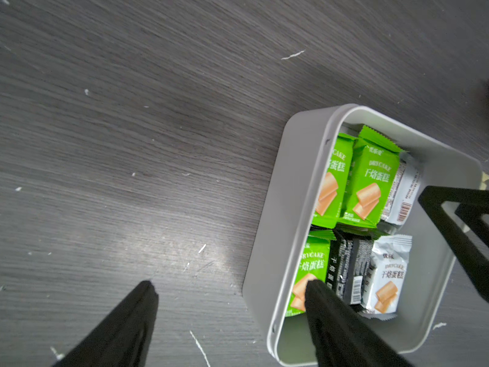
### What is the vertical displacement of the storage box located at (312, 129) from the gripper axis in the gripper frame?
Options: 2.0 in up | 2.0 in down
2.0 in up

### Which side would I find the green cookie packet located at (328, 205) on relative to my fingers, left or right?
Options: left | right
right

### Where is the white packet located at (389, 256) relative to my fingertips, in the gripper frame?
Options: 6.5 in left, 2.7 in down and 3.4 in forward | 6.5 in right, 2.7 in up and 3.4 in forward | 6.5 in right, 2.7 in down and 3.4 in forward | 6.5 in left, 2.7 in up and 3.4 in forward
6.5 in right, 2.7 in down and 3.4 in forward

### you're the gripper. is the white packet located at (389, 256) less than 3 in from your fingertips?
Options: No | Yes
No

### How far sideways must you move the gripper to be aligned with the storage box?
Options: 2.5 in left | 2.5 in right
2.5 in right

